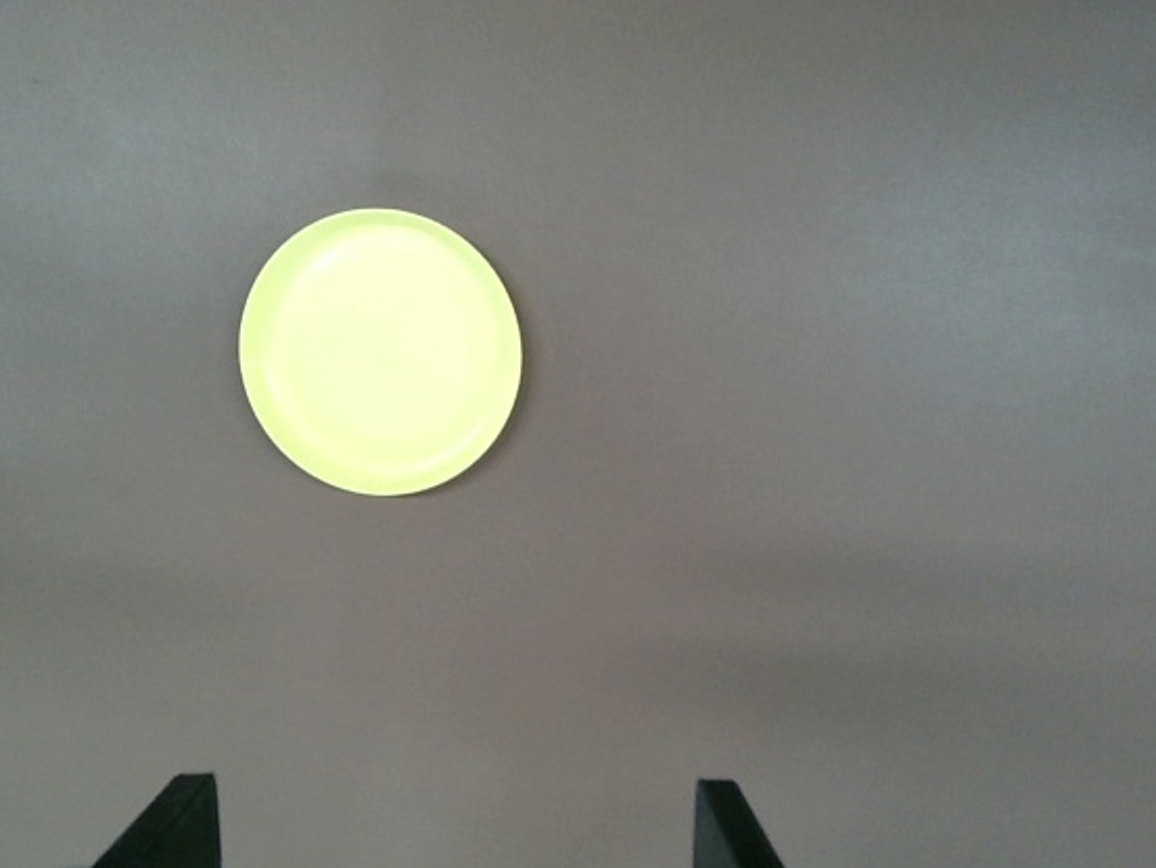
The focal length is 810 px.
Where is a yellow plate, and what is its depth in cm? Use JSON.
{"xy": [381, 360], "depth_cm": 54.0}
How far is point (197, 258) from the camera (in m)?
0.529
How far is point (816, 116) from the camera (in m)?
0.501
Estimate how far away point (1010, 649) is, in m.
0.572
